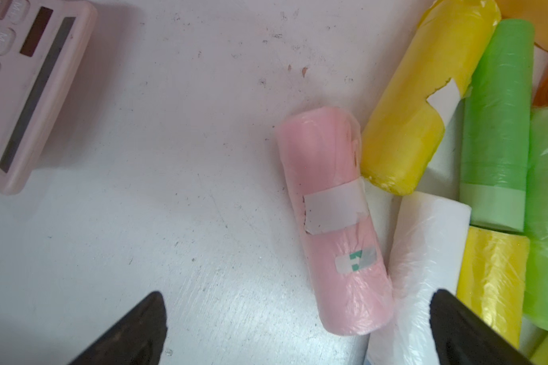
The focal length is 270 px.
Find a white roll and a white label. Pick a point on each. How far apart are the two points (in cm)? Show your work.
White roll: pixel (432, 221), depth ≈ 18.0 cm
White label: pixel (337, 207), depth ≈ 16.4 cm
Difference across the image ≈ 6.8 cm
Depth difference = 18.0 - 16.4 = 1.6 cm
Straight-line distance = √(difference across the image² + depth difference²) = √(6.8² + 1.6²) = 7.0 cm
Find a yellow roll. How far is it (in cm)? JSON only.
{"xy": [403, 133], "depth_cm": 17.7}
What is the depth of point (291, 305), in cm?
20.1
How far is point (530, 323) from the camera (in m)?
0.217
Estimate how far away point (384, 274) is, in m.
0.172
